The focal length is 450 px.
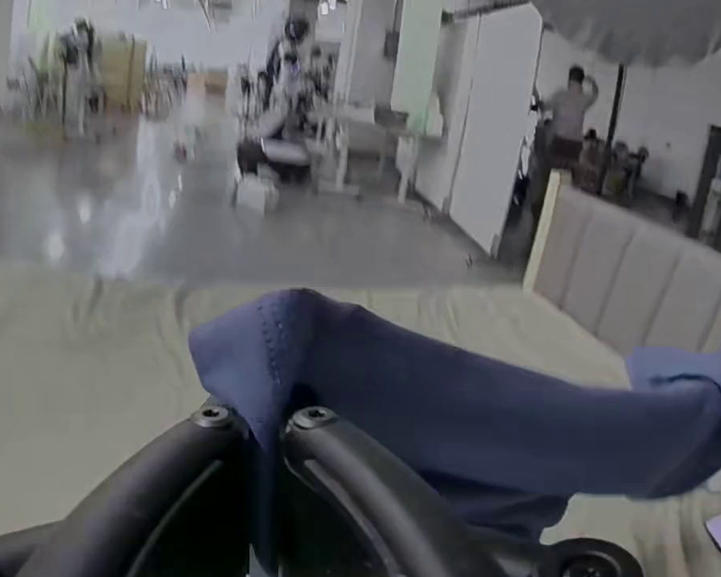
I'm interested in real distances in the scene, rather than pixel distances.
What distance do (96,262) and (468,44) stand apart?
11.522ft

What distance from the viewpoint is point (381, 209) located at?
159.51 inches

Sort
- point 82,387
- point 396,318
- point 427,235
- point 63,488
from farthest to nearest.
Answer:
point 427,235 → point 396,318 → point 82,387 → point 63,488

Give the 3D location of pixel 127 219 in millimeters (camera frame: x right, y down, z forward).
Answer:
(-1491, -405, 2626)

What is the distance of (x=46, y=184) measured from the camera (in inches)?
111.69

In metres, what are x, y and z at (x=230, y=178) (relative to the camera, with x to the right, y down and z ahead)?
(-1.200, -1.015, 4.013)

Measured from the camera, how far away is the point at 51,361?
2.268ft

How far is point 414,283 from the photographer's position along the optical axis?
8.848 ft

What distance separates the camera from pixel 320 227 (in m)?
3.300

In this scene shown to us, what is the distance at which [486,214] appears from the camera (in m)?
3.359

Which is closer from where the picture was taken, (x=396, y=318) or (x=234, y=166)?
(x=396, y=318)

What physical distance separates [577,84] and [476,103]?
5.653 feet

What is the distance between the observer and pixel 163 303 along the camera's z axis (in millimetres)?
980

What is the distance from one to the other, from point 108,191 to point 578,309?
3.176 meters

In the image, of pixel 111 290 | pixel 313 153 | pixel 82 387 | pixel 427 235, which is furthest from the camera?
pixel 313 153

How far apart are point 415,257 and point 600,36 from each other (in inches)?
80.41

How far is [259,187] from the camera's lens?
3.298 m

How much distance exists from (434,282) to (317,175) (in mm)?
2048

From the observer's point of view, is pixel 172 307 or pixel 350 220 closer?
pixel 172 307

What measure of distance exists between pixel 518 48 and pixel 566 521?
312.0cm

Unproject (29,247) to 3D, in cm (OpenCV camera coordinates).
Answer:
(-173.0, -14.2, 195.5)

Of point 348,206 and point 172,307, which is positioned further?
point 348,206

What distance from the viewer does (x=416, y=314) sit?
1.222m
